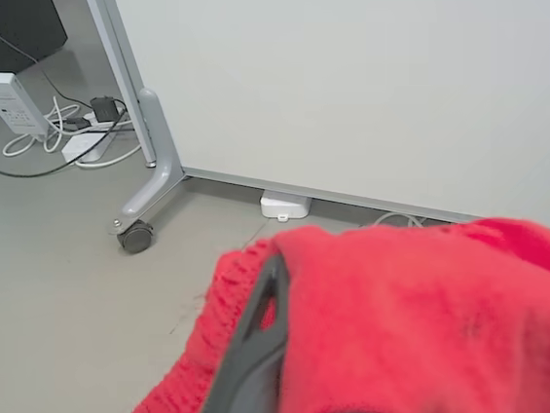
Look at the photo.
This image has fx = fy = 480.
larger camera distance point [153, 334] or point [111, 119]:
Point [111, 119].
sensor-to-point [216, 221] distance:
36.7 in.
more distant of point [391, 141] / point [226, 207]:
Point [226, 207].
